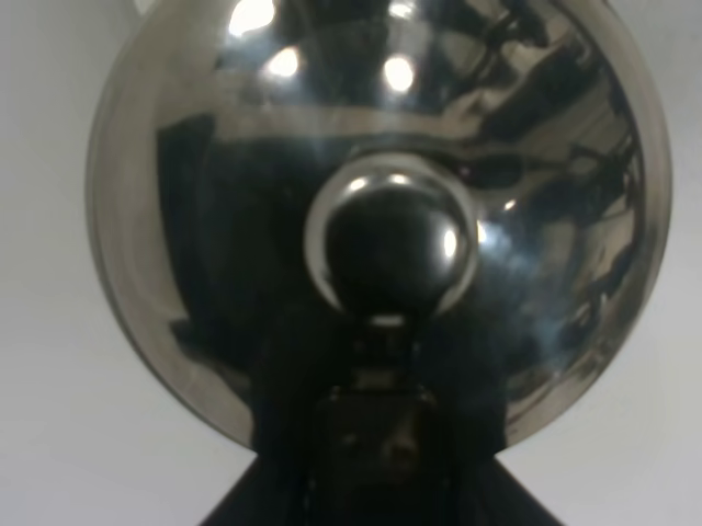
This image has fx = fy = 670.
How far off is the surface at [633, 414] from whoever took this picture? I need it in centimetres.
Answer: Approximately 28.1 cm
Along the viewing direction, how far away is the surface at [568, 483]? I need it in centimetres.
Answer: Approximately 33.7 cm
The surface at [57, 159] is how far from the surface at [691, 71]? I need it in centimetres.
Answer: Approximately 23.2 cm
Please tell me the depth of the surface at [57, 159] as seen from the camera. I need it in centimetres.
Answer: Approximately 27.6 cm
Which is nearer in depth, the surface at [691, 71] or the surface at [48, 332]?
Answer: The surface at [691, 71]
